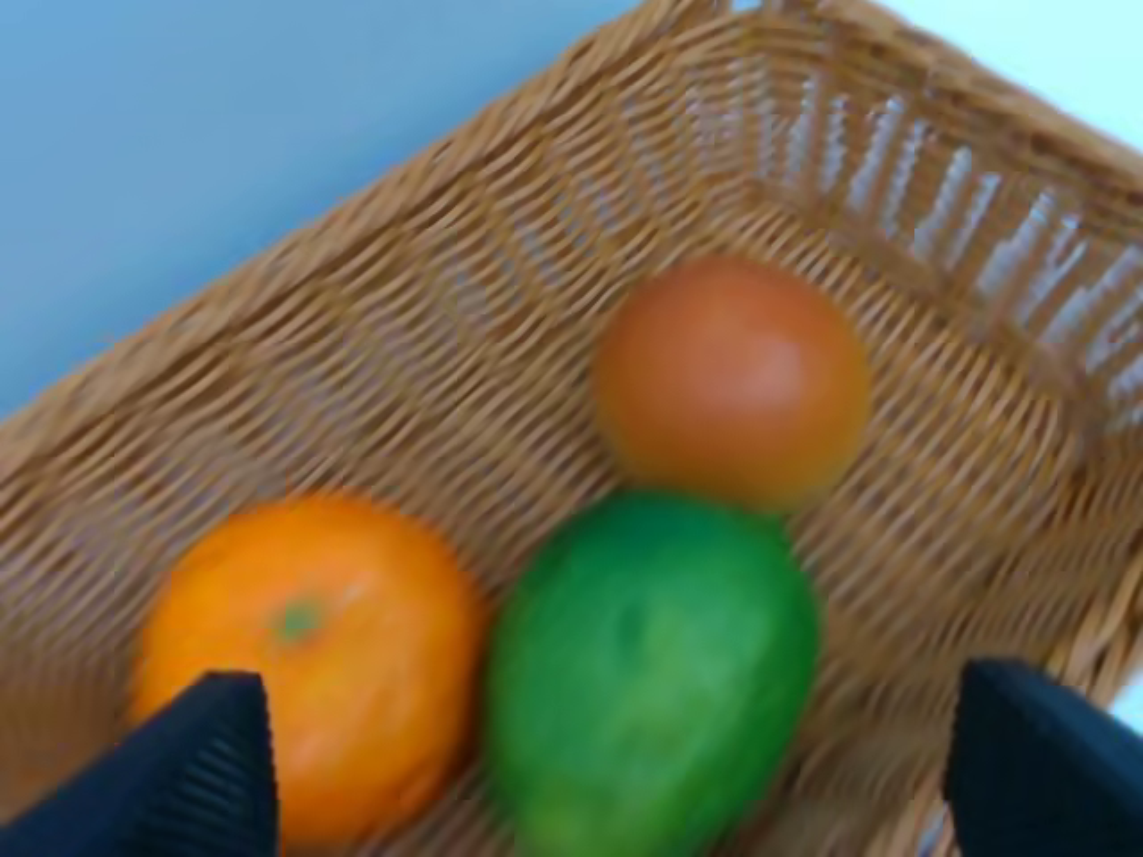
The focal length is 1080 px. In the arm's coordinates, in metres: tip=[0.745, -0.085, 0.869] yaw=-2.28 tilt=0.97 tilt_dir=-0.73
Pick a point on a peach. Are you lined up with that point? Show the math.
Peach: at (729, 379)
Spot straight below the gripper: below the picture
Offset right in the picture ≈ 0.033 m
Offset up in the picture ≈ 0.102 m
Picture right, in the arm's axes = (cos(yaw), sin(yaw)) = (cos(-2.28), sin(-2.28)) = (-0.651, -0.759)
Picture up, in the arm's axes = (-sin(yaw), cos(yaw)) = (0.759, -0.651)
Move = offset right × picture right + offset up × picture up = 0.033 × (-0.651, -0.759) + 0.102 × (0.759, -0.651) = (0.056, -0.091) m
Goal = tip + move = (0.745, -0.085) + (0.056, -0.091) = (0.801, -0.176) m
Length of the move = √(0.056² + (-0.091)²) = 0.107 m
Lined up (within 0.02 m)? 0.107 ≥ 0.02, so no
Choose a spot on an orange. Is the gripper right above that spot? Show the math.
Orange: at (300, 652)
Spot straight below the gripper: below the picture
Offset right in the picture ≈ -0.055 m
Offset up in the picture ≈ 0.037 m
Picture right, in the arm's axes = (cos(yaw), sin(yaw)) = (cos(-2.28), sin(-2.28)) = (-0.651, -0.759)
Picture up, in the arm's axes = (-sin(yaw), cos(yaw)) = (0.759, -0.651)
Move = offset right × picture right + offset up × picture up = -0.055 × (-0.651, -0.759) + 0.037 × (0.759, -0.651) = (0.064, 0.018) m
Goal = tip + move = (0.745, -0.085) + (0.064, 0.018) = (0.809, -0.067) m
Length of the move = √(0.064² + 0.018²) = 0.066 m
Lined up (within 0.02 m)? 0.066 ≥ 0.02, so no
